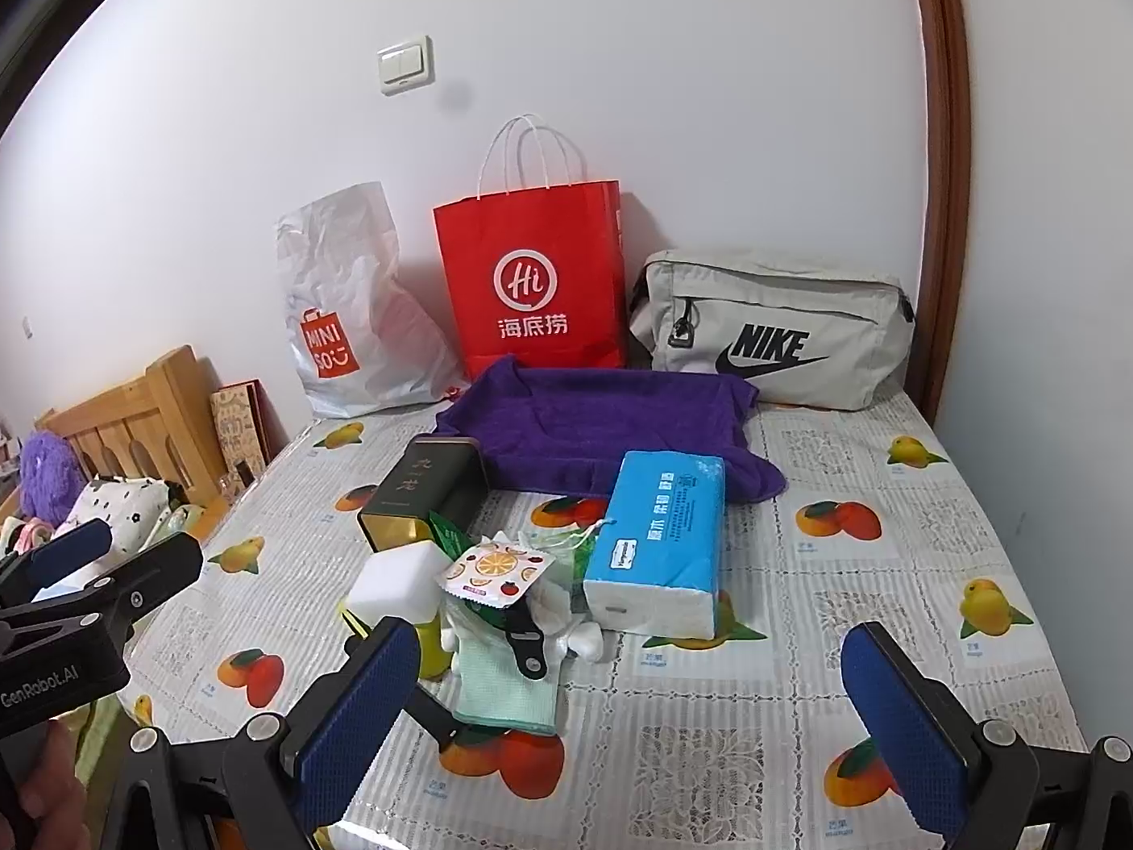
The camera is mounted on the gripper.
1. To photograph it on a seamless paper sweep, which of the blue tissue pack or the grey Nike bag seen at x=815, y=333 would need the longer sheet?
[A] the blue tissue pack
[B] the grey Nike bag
[B] the grey Nike bag
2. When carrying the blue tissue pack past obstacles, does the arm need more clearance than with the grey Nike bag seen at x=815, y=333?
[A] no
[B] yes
[A] no
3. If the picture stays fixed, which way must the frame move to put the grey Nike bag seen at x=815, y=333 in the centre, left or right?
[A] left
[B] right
[B] right
